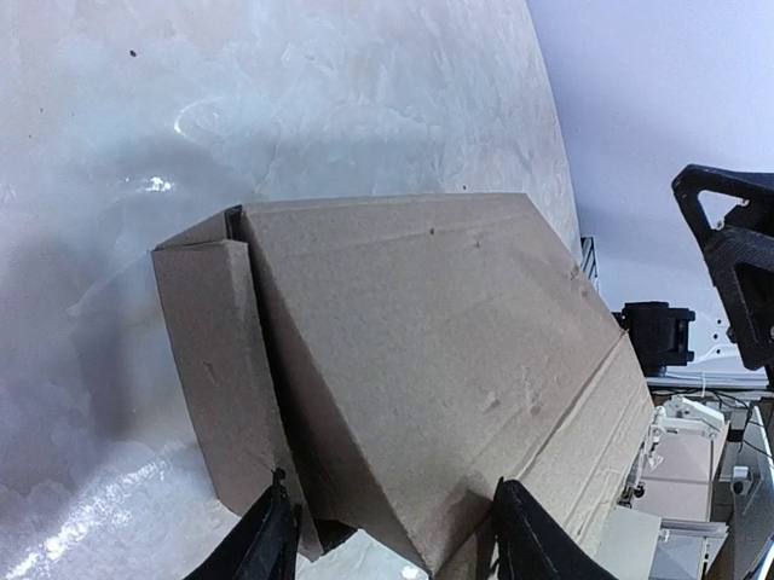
### fingertips to the box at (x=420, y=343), forward component along the approach axis only?
1.1 inches

### Which side of the fingers is the box on, and how far over?
0.3 inches right

### How much should the hand move up or down, in its own frame, to line up with the box?
A) 1.1 inches down
B) 1.1 inches up
B

